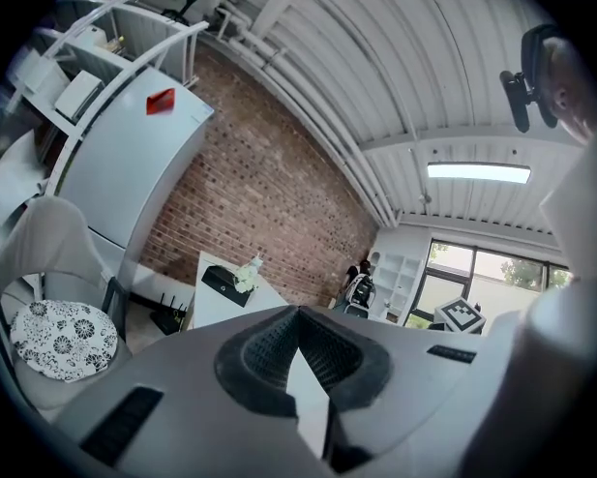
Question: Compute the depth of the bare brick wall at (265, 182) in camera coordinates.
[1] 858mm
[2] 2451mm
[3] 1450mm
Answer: 3

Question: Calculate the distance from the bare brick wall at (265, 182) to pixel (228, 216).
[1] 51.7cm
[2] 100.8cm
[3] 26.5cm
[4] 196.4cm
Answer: 1

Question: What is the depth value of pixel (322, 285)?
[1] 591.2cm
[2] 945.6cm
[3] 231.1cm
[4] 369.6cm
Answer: 3

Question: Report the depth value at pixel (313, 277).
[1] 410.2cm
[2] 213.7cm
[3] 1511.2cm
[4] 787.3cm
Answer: 2

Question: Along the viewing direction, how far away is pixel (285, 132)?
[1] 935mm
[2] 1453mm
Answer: 2

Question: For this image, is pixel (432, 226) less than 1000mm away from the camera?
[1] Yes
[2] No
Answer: 2

